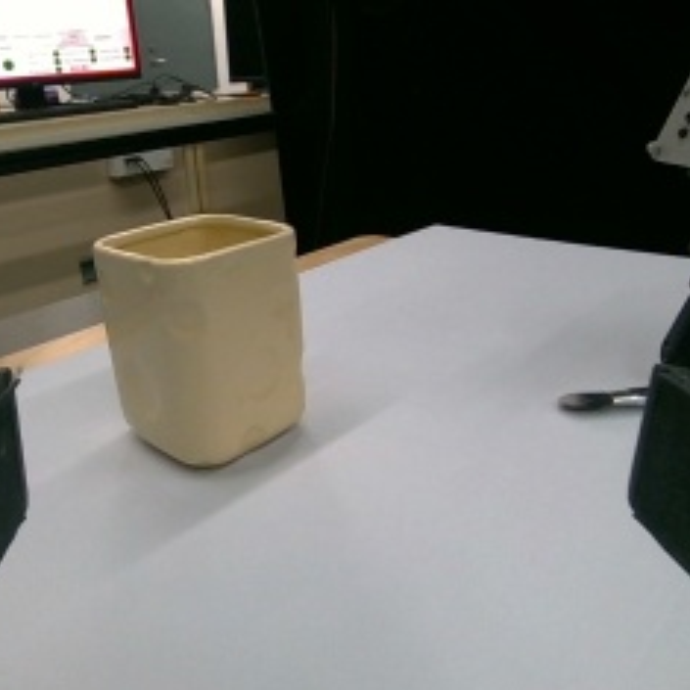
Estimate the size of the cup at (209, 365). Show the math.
Physical size ≈ 13.9 cm
Edges: (191, 215), (222, 466)
Size in pixels = √((222 − 191)² + (466 − 215)²) = 253 px
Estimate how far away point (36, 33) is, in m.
1.668
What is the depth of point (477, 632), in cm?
21.4
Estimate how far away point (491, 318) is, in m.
0.471
